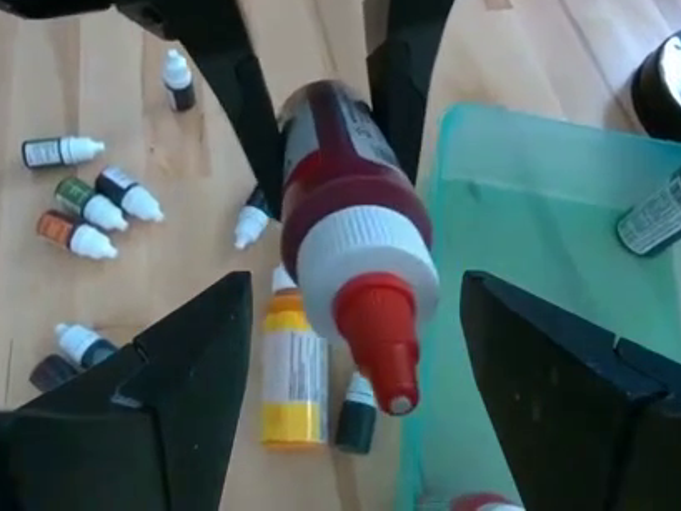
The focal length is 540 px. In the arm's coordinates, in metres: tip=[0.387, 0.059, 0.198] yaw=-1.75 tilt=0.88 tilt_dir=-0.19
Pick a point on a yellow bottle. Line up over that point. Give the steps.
Yellow bottle: at (283, 370)
Spot straight below the gripper: (369, 301)
Offset right in the picture ≈ -0.025 m
Offset up in the picture ≈ 0.027 m (measured in the arm's xy plane; from this camera angle, the point appears below the landing spot)
Picture right, in the arm's axes = (cos(yaw), sin(yaw)) = (cos(-1.75), sin(-1.75)) = (-0.178, -0.984)
Picture up, in the arm's axes = (-sin(yaw), cos(yaw)) = (0.984, -0.178)
Move = offset right × picture right + offset up × picture up = -0.025 × (-0.178, -0.984) + 0.027 × (0.984, -0.178) = (0.031, 0.020) m
New position = tip + move = (0.387, 0.059) + (0.031, 0.020) = (0.418, 0.079) m
Length of the move = √(0.031² + 0.020²) = 0.037 m
Lined up to begin with (within 0.02 m)? 0.037 ≥ 0.02, so no
